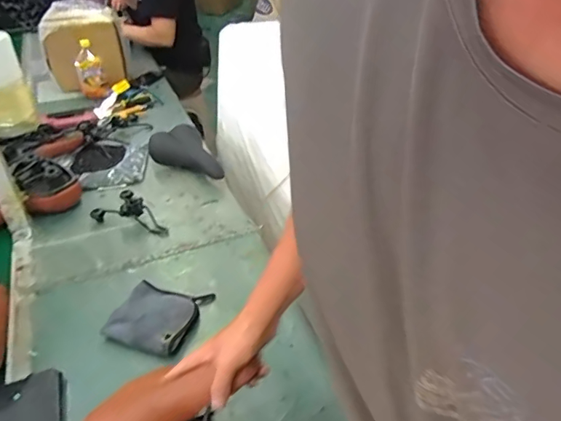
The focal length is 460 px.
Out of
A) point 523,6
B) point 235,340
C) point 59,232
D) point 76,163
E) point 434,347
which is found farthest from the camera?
point 76,163

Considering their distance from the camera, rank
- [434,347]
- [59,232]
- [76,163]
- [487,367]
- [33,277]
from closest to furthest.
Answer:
[487,367], [434,347], [33,277], [59,232], [76,163]

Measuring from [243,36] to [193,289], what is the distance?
2.808 feet

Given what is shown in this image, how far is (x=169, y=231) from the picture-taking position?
44.80 inches

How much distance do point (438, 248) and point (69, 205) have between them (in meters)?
1.166

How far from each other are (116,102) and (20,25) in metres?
1.085

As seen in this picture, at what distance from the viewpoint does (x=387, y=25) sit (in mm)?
219

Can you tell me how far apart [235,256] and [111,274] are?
0.271 m

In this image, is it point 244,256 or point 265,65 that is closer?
point 244,256

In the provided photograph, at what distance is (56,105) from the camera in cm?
178.7

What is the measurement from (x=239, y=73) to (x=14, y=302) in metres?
0.888

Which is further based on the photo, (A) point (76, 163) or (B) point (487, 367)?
(A) point (76, 163)

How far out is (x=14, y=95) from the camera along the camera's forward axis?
39.46 inches

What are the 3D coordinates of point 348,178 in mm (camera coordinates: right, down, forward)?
(41, -19, 269)

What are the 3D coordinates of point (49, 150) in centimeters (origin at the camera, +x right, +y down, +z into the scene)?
(-65.1, -17.0, 134.6)

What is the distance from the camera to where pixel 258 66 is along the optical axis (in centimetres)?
144.6

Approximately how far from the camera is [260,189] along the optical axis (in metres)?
1.462

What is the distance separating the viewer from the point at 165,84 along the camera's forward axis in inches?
70.45

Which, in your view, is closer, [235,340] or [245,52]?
[235,340]

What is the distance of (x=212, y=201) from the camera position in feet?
4.007

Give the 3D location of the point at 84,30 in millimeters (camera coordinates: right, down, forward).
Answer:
(-705, -652, 1711)

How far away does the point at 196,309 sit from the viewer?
916 mm

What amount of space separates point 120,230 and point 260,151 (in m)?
0.486
